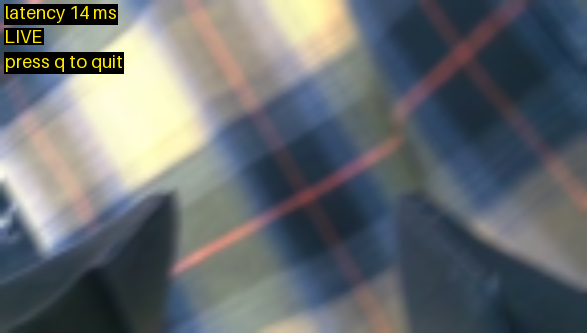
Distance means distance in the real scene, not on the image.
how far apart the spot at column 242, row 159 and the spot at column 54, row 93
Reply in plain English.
The distance of the spot at column 242, row 159 from the spot at column 54, row 93 is about 9.7 cm.
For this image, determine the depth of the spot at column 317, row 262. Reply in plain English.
The spot at column 317, row 262 has a depth from the camera of 23.4 cm.
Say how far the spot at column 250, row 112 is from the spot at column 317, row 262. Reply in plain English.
Straight-line distance, the spot at column 250, row 112 to the spot at column 317, row 262: 6.1 cm.
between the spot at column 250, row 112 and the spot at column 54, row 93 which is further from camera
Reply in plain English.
Seen from the camera, of the spot at column 250, row 112 and the spot at column 54, row 93 the further one is the spot at column 54, row 93.
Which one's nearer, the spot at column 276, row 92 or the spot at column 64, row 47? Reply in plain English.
When the spot at column 276, row 92 and the spot at column 64, row 47 are compared by distance to the camera, the closer is the spot at column 276, row 92.
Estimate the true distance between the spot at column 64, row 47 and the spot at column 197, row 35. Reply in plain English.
Between the spot at column 64, row 47 and the spot at column 197, row 35, the distance is 7.0 cm.
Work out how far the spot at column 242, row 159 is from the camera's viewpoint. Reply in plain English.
Relative to the camera, the spot at column 242, row 159 sits at a depth of 24.2 cm.
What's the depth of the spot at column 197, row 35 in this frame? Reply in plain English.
The camera sees the spot at column 197, row 35 at a depth of 24.3 cm.
